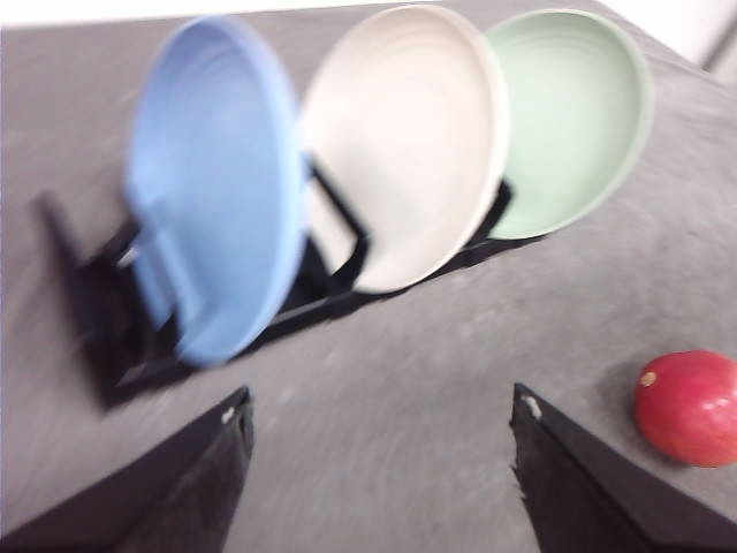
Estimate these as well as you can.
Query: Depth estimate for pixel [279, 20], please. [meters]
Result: 0.709m
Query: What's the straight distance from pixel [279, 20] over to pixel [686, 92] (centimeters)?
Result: 61.6cm
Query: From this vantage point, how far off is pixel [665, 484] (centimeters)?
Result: 8.5cm
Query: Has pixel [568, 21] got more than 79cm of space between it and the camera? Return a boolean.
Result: false
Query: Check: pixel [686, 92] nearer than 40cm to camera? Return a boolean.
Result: false
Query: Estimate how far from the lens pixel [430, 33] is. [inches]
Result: 14.8in
